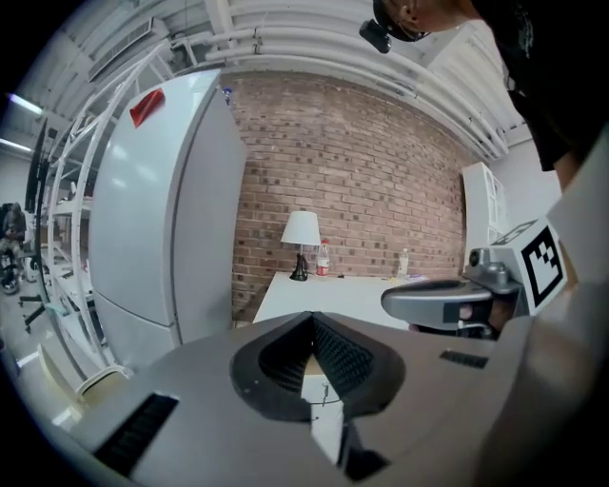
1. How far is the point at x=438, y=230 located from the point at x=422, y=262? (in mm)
roughly 353 mm
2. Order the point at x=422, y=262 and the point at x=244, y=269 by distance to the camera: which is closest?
the point at x=244, y=269
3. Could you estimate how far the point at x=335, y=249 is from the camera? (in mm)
roughly 926 mm
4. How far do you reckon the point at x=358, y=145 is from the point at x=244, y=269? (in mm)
roughly 1202 mm
